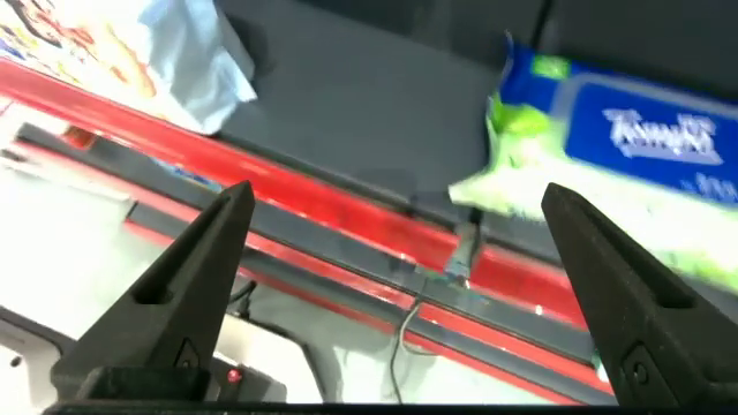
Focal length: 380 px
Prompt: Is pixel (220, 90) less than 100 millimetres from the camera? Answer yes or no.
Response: No.

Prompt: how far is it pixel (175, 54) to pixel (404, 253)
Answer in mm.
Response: 201

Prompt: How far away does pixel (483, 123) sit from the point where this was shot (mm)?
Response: 285

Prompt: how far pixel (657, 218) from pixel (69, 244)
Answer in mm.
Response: 1643

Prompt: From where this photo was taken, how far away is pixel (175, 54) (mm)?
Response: 230

